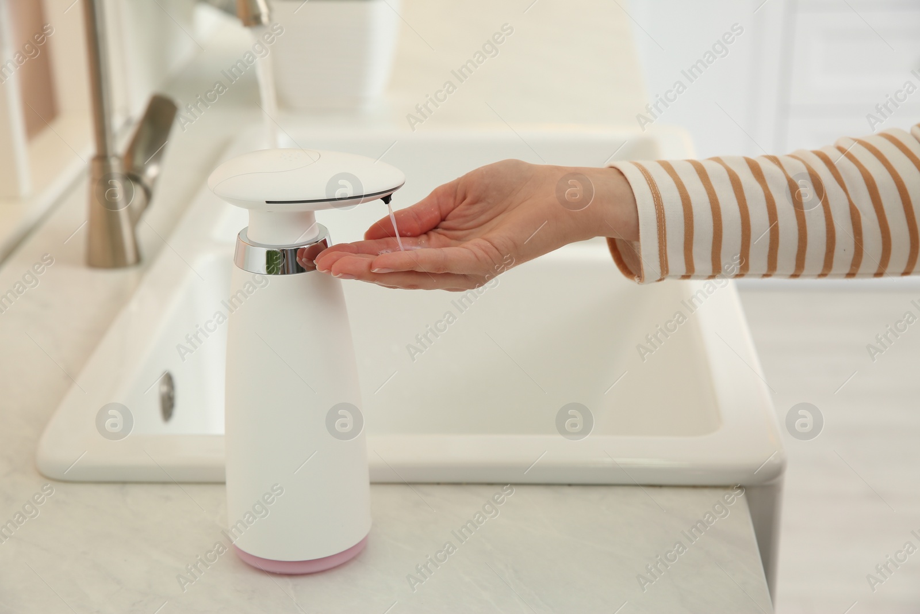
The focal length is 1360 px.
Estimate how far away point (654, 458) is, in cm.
93.1
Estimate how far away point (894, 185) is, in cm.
98.1
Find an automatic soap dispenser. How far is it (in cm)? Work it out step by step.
Location: (292, 363)
Edges: (292, 149), (296, 572)
Apparent size = √((296 - 292)² + (572 - 149)²) = 423 px
Actual size ≈ 25.7 cm
Distance from the camera = focal length · actual size / apparent size = 1360 · 25.7 / 423 = 82.6 cm
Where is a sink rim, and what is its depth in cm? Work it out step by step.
Location: (456, 451)
Edges: (59, 407), (777, 423)
Apparent size = √((777 - 59)² + (423 - 407)²) = 718 px
Actual size ≈ 49.5 cm
Distance from the camera = focal length · actual size / apparent size = 1360 · 49.5 / 718 = 93.8 cm
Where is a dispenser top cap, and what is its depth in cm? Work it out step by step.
Location: (302, 180)
Edges: (208, 180), (405, 179)
Apparent size = √((405 - 208)² + (180 - 179)²) = 197 px
Actual size ≈ 11.5 cm
Distance from the camera = focal length · actual size / apparent size = 1360 · 11.5 / 197 = 79.4 cm
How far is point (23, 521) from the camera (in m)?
0.910
